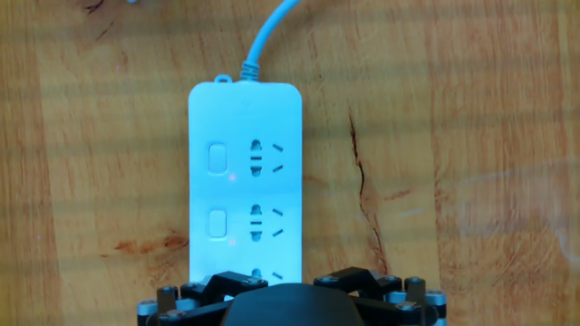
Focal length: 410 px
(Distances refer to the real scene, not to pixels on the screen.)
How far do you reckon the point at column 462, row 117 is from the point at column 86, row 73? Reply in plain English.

Around 27.2 centimeters, point to point.

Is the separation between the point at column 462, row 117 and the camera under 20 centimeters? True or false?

false

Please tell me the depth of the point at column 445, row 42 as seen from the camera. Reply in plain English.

The camera is 30.1 centimeters from the point at column 445, row 42.

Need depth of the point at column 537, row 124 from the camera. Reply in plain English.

It's roughly 30.9 centimeters from the lens.

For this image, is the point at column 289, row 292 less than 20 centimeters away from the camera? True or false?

true

